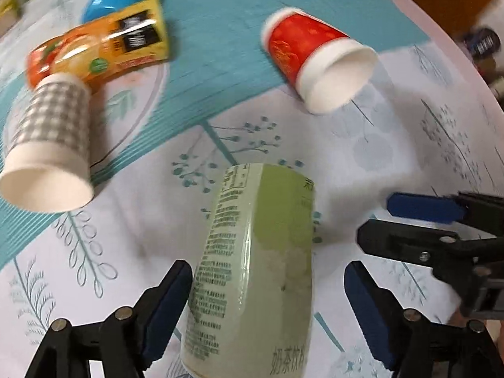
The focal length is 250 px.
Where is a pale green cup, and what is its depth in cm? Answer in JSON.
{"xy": [254, 281], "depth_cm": 9.4}
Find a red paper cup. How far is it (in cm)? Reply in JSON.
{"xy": [314, 58], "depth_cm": 14.0}
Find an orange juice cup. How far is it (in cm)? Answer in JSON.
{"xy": [107, 45], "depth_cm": 12.8}
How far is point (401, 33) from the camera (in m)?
0.26
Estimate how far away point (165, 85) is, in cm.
17.9
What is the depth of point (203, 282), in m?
0.10
